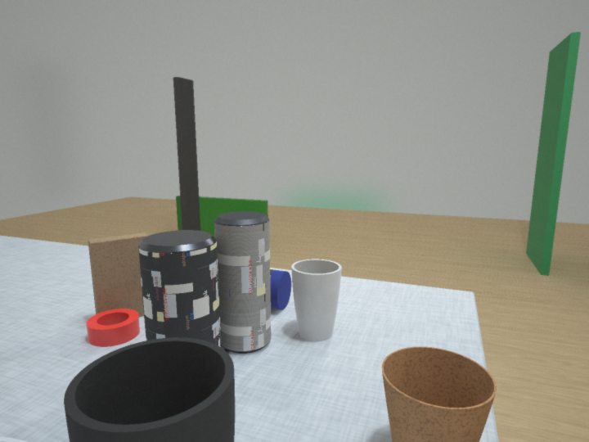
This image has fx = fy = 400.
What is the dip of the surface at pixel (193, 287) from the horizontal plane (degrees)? 90
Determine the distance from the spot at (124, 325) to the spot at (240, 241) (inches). 6.3
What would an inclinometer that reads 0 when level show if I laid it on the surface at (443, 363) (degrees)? 81
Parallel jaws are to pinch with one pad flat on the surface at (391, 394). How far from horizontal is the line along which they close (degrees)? 9
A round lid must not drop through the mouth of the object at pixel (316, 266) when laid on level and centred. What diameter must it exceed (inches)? 1.9
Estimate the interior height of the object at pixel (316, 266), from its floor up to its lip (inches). 2.9
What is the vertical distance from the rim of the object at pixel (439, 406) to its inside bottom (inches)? 2.2
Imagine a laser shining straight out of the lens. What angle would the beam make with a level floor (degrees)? 11
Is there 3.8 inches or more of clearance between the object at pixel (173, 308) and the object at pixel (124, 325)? No
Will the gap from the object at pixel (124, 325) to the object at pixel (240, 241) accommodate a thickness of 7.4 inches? No
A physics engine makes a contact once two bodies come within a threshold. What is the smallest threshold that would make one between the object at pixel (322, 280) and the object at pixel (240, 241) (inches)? 0.9
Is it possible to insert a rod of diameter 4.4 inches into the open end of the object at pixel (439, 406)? No
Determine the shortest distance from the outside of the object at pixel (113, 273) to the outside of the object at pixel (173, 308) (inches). 3.8
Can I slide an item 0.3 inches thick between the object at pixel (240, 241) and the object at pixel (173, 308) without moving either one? No
